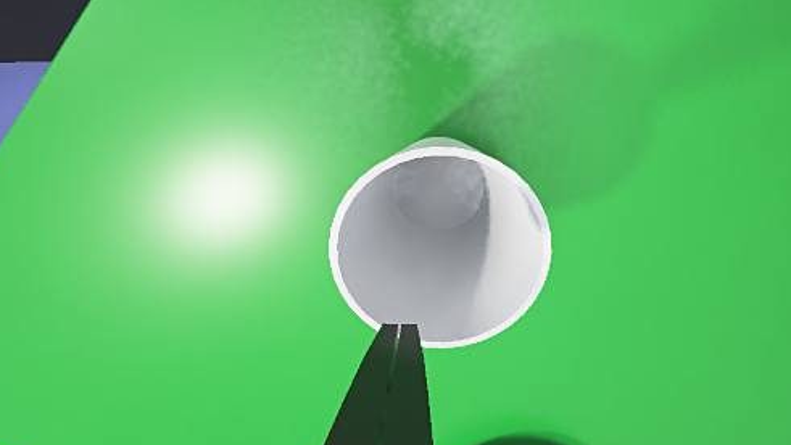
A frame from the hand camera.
- finger alignment to pixel x=695, y=163: right 164 millimetres, up 22 millimetres
- jaw alignment to pixel x=82, y=79: left 188 millimetres, up 70 millimetres
- fingertip approach distance the cup: 128 millimetres
- lateral correction for the cup: right 11 millimetres
- pixel x=82, y=79 depth along approach from the fingertips: 141 millimetres
- fingertip approach distance pixel x=695, y=163: 148 millimetres
